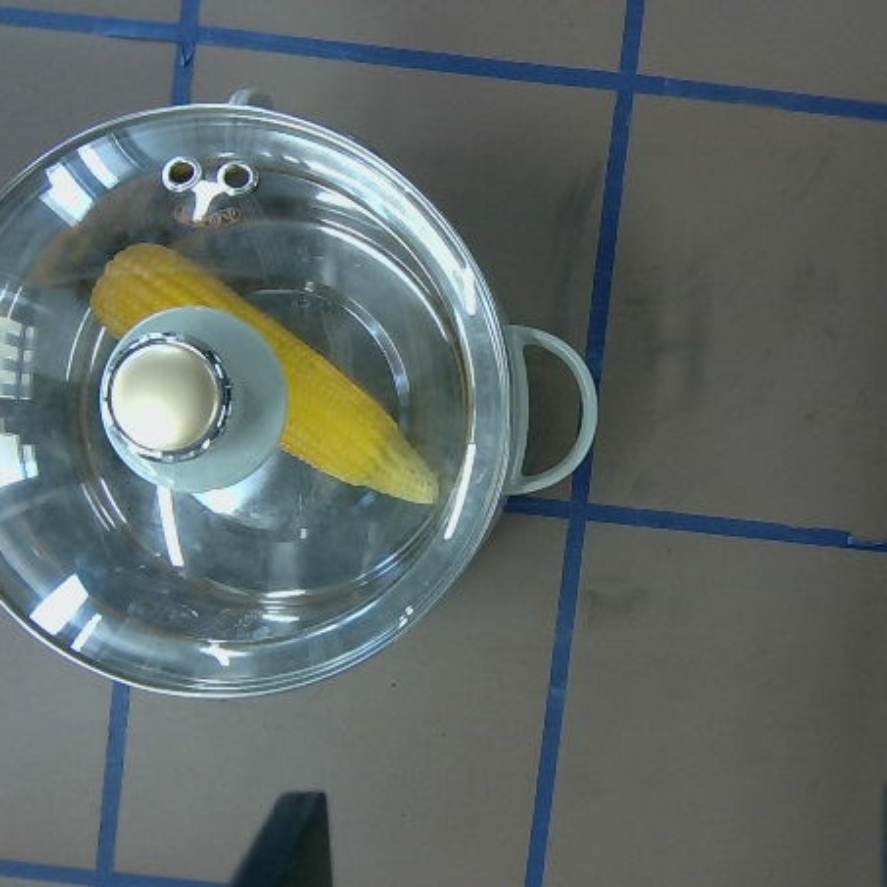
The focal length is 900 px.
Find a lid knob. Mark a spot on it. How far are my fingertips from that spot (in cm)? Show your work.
Where the fingertips would meet: pixel (599, 804), depth ≈ 16.0 cm
Lid knob: pixel (167, 402), depth ≈ 30.5 cm
Forward = object depth - fingertip depth = 30.5 - 16.0 = 14.5 cm
Right of the fingertips ≈ -13.6 cm
Down from the fingertips ≈ -8.1 cm
Distance = √(forward² + right² + down²) = √(14.5² + (-13.6)² + (-8.1)²) = 21.5 cm
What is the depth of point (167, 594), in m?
0.42
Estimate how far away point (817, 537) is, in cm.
50.9
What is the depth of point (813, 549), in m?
0.51
